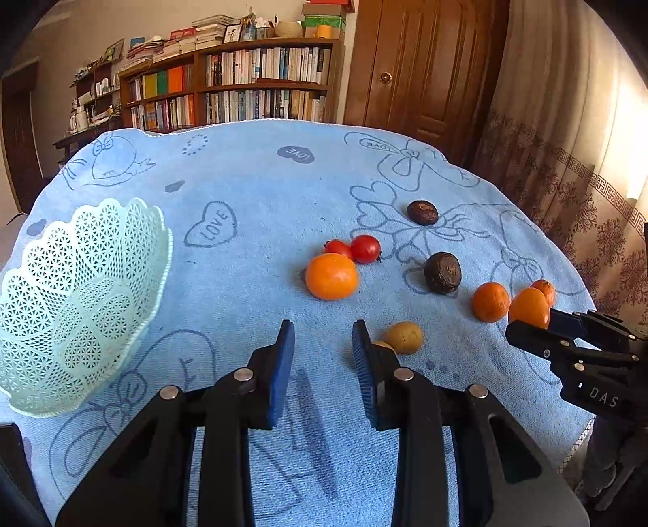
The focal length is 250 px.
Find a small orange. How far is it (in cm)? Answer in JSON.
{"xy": [331, 275], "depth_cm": 18.3}
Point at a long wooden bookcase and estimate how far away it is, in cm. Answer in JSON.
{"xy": [199, 88], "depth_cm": 108.7}
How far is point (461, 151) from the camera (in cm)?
122.4
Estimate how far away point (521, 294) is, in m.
0.140
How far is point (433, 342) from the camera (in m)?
0.179
